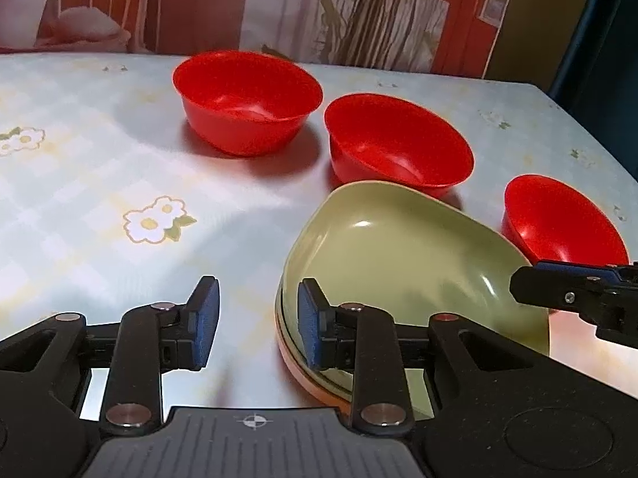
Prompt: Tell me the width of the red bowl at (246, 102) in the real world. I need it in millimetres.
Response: I'd put it at 106 millimetres.

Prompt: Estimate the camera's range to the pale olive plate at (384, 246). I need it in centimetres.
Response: Roughly 22.3 centimetres from the viewpoint.

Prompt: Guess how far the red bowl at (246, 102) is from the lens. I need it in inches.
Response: Somewhere near 14.9 inches.

